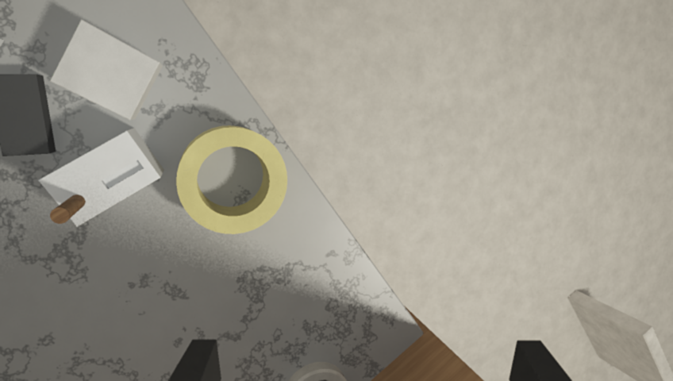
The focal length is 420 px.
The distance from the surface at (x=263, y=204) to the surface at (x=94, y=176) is 165 mm.
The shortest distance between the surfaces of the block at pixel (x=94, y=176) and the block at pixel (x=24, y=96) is 17 mm.
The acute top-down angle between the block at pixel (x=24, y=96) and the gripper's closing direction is 88 deg.
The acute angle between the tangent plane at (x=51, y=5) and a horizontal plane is 0 deg.
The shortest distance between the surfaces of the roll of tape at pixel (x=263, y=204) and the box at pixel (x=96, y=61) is 59 mm.
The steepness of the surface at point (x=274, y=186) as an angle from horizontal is 1 deg.
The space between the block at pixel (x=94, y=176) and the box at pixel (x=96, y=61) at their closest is 10 mm.
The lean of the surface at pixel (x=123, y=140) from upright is 90 deg.
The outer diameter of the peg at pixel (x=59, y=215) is 14 mm.
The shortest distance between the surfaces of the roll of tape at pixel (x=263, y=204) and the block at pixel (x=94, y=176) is 15 mm.
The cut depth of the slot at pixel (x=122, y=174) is 7 mm.
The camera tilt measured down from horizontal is 69 deg.
